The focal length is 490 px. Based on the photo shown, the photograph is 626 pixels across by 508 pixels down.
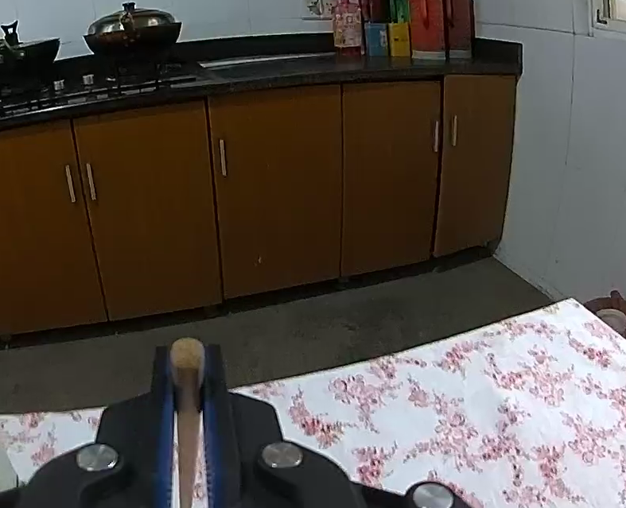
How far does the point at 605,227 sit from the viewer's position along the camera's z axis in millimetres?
1448

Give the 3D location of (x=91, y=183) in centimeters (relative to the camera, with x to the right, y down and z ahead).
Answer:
(-61.5, -20.2, 126.4)

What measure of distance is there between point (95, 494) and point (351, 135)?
151.3 centimetres

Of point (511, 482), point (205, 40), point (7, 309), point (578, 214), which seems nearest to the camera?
point (511, 482)

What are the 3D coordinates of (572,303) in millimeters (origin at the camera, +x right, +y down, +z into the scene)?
(350, 64, 582)

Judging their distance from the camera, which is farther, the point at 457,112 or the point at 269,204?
the point at 457,112

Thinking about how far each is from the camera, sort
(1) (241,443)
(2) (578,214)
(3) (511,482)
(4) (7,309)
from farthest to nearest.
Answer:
1. (2) (578,214)
2. (4) (7,309)
3. (3) (511,482)
4. (1) (241,443)

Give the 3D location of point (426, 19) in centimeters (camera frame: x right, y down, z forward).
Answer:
(46.6, -84.9, 164.6)

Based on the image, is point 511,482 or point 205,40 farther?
point 205,40

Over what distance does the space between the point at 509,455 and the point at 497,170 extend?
1620 mm

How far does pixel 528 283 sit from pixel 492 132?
60.7 centimetres

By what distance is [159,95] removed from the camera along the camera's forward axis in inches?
48.93

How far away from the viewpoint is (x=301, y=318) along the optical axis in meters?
1.637

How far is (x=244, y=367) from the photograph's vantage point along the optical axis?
1.407 m

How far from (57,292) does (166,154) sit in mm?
554

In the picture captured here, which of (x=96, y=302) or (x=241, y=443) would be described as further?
(x=96, y=302)

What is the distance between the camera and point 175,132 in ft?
4.268

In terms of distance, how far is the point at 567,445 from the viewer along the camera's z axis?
0.370 meters

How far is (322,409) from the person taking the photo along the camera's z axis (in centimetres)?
41.9

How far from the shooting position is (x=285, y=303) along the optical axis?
1718 millimetres

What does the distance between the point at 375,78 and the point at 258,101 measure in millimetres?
388

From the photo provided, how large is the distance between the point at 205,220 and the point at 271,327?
1.365 feet

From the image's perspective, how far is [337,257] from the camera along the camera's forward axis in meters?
1.695
